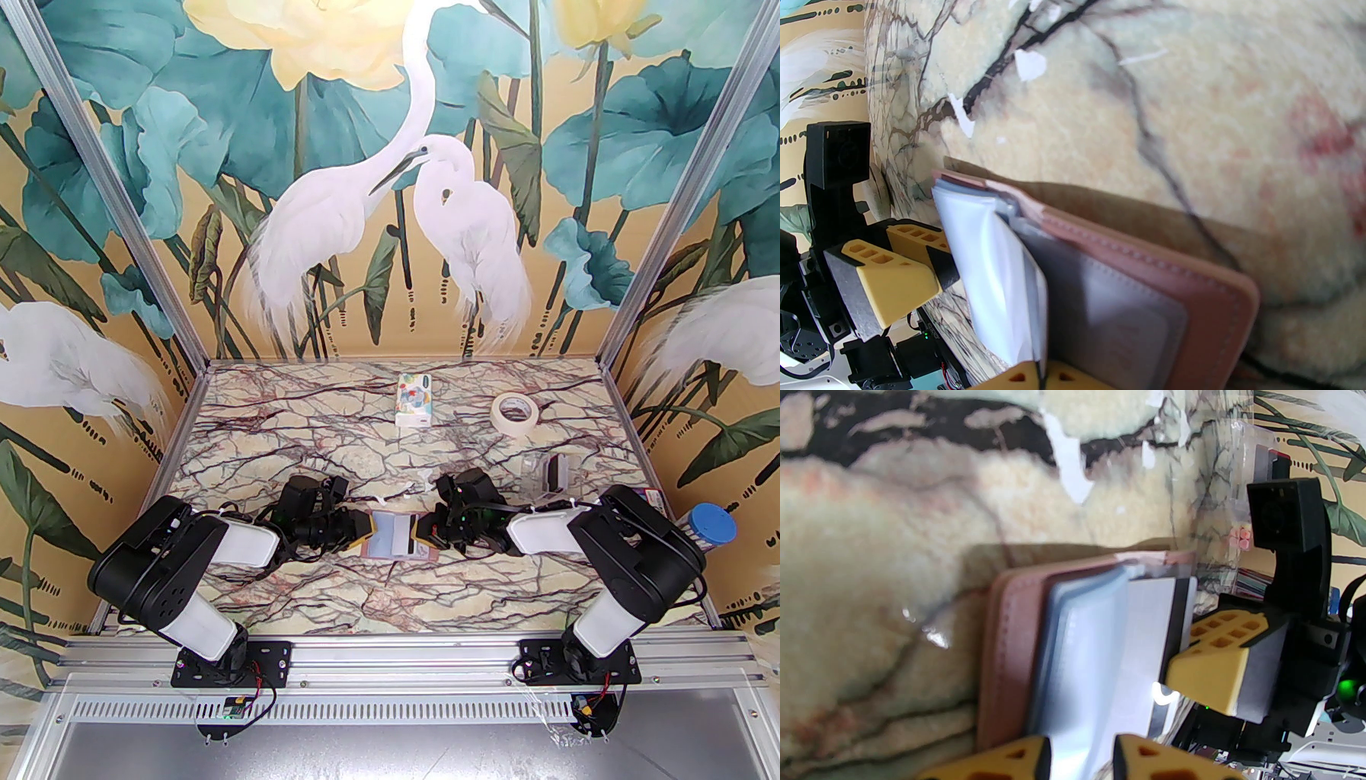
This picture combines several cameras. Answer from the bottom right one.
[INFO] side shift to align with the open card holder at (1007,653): 1.1 centimeters to the left
